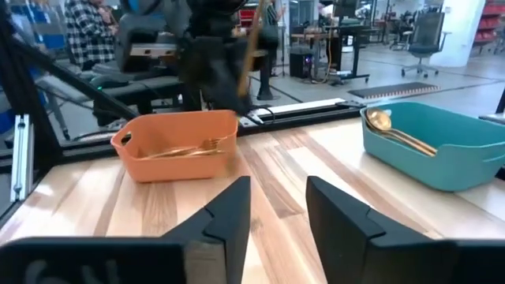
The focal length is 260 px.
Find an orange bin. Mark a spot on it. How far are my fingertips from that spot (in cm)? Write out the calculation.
Where the fingertips would meet: pixel (281, 185), depth ≈ 10.9 cm
Orange bin: pixel (158, 132), depth ≈ 51.3 cm
Ahead = object depth − fingertip depth = 51.3 − 10.9 = 40.4 cm
Right of the fingertips ≈ -20.7 cm
Down from the fingertips ≈ -3.7 cm
Distance = √(ahead² + right² + down²) = √(40.4² + (-20.7)² + (-3.7)²) = 45.5 cm
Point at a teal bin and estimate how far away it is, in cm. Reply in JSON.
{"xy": [467, 138], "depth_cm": 43.5}
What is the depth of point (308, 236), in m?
0.312
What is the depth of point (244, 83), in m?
0.270
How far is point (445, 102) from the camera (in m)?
3.133
